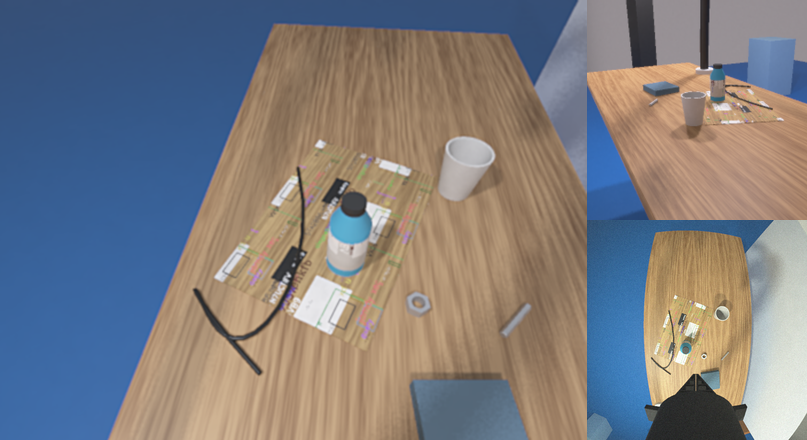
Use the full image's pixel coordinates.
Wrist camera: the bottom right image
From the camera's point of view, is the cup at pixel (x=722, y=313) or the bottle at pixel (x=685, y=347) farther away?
cup

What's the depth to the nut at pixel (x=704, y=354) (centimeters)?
56.8

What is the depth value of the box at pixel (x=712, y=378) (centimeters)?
57.0

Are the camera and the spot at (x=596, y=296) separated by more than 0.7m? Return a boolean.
true

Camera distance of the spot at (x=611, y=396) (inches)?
52.0

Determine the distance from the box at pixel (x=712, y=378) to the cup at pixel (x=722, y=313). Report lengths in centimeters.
35.8

